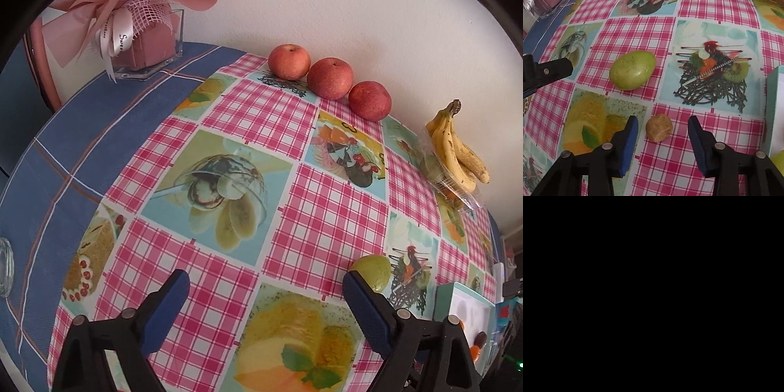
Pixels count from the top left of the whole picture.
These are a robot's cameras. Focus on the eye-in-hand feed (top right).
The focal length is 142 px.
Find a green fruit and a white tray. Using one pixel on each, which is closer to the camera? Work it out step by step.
Green fruit: pixel (632, 70), depth ~ 13.3 cm
White tray: pixel (772, 91), depth ~ 11.0 cm
Depths: 11.0 < 13.3
Closer: white tray
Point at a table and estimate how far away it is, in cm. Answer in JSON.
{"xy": [717, 0], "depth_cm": 19.0}
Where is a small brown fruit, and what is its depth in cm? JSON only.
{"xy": [658, 127], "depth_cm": 11.9}
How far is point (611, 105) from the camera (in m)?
0.16
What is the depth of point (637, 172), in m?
0.12
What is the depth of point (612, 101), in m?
0.16
